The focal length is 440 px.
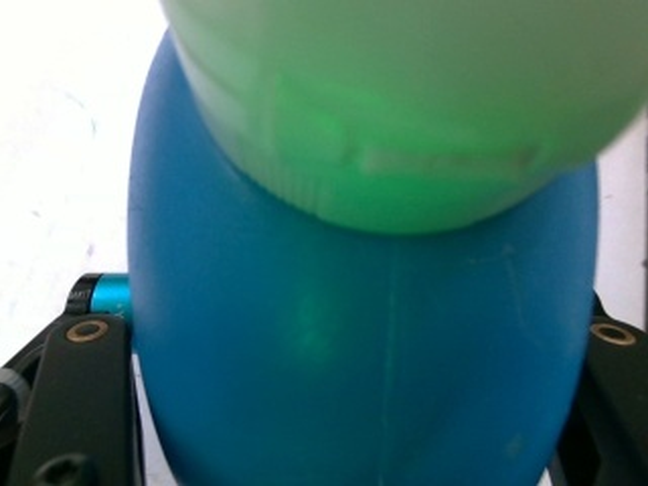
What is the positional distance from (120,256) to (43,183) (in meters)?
0.07

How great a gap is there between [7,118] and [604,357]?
0.982 ft

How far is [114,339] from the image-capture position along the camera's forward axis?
2.91 inches

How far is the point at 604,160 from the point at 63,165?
301mm

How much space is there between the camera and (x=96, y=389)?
0.06m

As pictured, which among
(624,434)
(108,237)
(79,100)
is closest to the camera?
(624,434)

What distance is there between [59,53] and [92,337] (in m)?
0.26

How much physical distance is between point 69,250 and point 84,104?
91 mm

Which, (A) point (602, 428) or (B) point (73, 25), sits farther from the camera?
(B) point (73, 25)

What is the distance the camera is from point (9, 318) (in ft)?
0.67

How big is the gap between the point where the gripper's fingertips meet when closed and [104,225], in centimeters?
16.1

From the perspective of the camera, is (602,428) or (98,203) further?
(98,203)

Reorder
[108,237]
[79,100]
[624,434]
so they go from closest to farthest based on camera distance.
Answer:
[624,434], [108,237], [79,100]

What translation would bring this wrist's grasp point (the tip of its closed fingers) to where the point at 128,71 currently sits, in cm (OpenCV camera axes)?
(-11.8, -11.2, 14.3)

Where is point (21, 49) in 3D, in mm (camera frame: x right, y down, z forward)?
(-190, -122, 257)

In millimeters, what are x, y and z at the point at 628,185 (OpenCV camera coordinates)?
(165, -31, 253)

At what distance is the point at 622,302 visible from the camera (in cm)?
23.1

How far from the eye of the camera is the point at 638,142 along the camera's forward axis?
263 millimetres

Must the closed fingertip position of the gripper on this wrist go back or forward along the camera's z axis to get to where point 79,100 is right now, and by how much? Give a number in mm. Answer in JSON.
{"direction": "forward", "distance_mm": 134}

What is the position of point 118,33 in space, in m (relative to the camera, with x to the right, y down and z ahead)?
(-0.130, -0.133, 0.266)

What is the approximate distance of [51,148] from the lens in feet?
0.78

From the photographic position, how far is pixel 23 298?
0.682 ft

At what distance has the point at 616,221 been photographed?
24.6 centimetres

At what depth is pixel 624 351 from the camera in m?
0.08

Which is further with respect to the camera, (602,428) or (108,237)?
(108,237)

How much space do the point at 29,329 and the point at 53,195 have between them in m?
0.07

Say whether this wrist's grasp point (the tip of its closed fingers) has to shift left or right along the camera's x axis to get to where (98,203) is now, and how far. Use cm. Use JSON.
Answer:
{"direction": "left", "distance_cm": 12.1}
